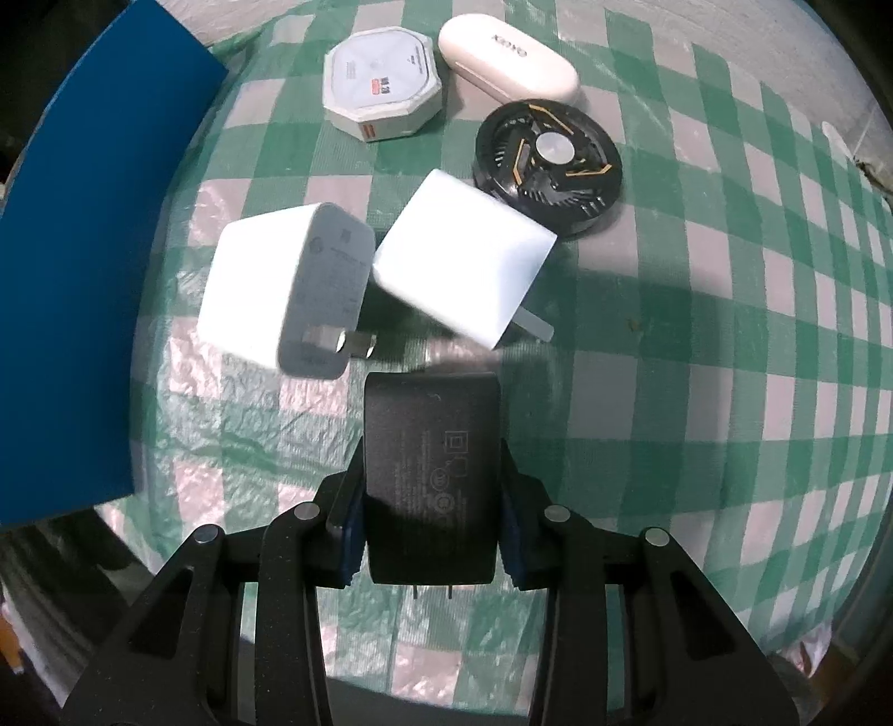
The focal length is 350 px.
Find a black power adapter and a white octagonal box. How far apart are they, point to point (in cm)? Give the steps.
Black power adapter: at (432, 475), depth ~ 8.9 cm
White octagonal box: at (383, 90), depth ~ 11.4 cm
Difference across the image ~ 15.0 cm
Depth difference = 11.4 - 8.9 = 2.5 cm
Straight-line distance = sqrt(difference across the image**2 + depth difference**2) = sqrt(15.0**2 + 2.5**2) = 15.2 cm
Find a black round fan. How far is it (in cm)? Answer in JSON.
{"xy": [550, 167], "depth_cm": 10.5}
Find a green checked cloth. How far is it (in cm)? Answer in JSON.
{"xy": [697, 334], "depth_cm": 12.2}
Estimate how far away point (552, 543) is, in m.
0.068
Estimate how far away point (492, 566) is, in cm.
8.7
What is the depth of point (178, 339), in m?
0.132
